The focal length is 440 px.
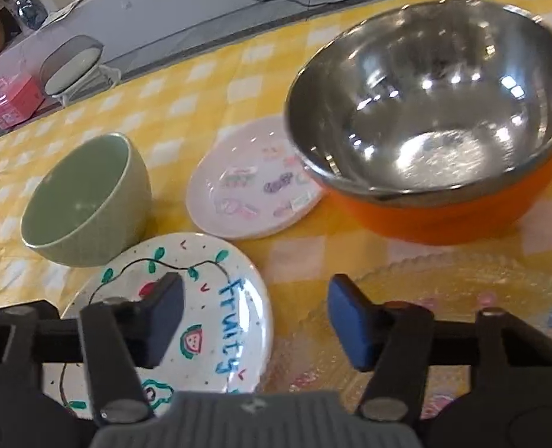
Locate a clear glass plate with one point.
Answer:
[470,294]

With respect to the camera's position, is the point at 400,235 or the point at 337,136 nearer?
the point at 400,235

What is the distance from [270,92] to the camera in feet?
1.12

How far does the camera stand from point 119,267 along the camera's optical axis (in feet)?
0.88

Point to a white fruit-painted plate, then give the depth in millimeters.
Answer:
(204, 312), 229 millimeters

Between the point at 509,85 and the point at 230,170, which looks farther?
the point at 230,170

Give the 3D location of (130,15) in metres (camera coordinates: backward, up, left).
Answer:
(-1.632, 0.862, 0.605)

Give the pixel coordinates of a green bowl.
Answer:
(89, 203)

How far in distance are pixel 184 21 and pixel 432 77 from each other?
1.68m

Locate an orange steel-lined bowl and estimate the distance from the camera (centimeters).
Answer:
[435, 117], 20.2 centimeters

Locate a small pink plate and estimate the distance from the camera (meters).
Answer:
(249, 188), 0.277 meters

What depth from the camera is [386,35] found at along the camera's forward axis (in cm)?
20.2

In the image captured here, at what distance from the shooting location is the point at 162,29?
5.496ft

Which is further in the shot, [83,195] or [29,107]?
[29,107]

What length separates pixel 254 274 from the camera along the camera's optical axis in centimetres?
22.1

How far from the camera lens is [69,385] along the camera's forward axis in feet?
0.75

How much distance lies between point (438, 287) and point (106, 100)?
43.4 cm

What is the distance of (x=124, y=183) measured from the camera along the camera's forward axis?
0.821 ft

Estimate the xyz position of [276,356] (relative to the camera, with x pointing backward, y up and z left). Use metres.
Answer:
(-0.200, -0.062, 0.000)

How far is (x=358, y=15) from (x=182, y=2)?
1444 millimetres

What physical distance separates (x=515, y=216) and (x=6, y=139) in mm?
668

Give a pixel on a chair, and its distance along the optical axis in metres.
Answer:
(71, 70), 1.377 metres

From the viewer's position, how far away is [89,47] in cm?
134.3
